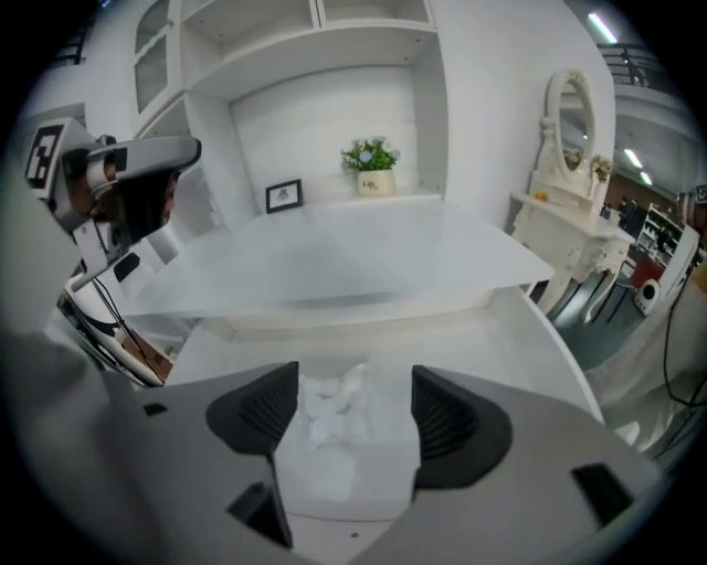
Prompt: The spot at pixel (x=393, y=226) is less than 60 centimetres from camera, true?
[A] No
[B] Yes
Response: B

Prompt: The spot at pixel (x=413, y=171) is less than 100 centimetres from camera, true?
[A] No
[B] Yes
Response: B

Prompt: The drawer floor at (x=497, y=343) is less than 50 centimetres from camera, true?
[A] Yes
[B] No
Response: A

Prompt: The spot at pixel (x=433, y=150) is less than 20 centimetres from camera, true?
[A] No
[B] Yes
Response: A

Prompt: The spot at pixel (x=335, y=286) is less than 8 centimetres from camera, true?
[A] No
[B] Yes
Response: A

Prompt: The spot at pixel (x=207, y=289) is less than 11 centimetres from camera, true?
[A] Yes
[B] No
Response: B

